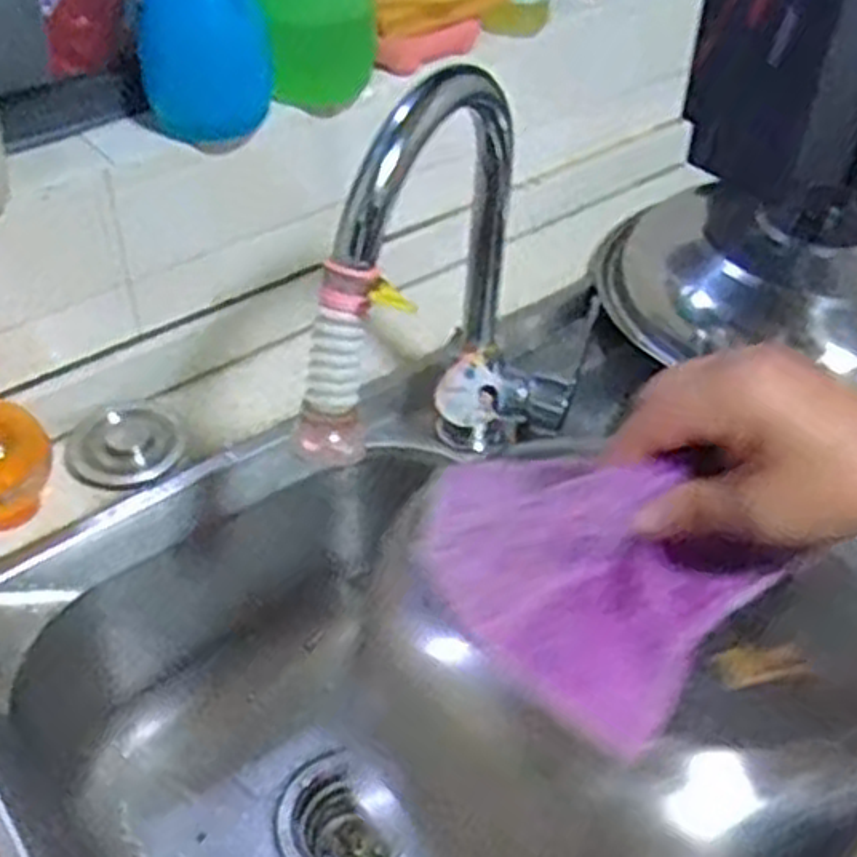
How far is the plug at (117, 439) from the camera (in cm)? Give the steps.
Edge pixels: (64, 447), (185, 446)
Physical size ≈ 8.8 cm
Size in pixels = √((185 - 64)² + (447 - 446)²) = 121 px
Focal length ≈ 1050 px
Depth = focal length · physical size / size in pixels = 1050 · 8.8 / 121 = 76.4 cm
